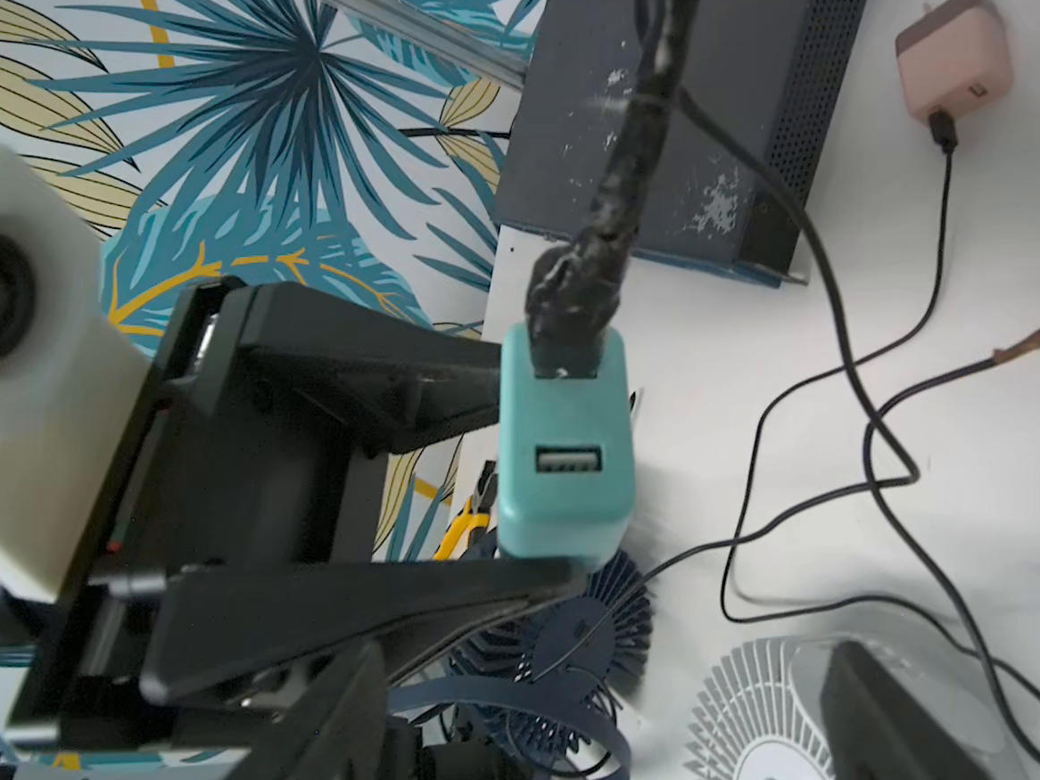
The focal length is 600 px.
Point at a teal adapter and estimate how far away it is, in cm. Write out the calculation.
Location: (565, 450)
Endpoints: (500, 445), (633, 447)
Size in the image = sqrt((633 - 500)**2 + (447 - 445)**2) = 133 px
Real size ~ 2.5 cm
Depth = focal length * real size / size in the image = 600 * 2.5 / 133 = 11.3 cm
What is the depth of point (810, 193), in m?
0.371
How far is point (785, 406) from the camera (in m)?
0.355
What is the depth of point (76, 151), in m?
0.636
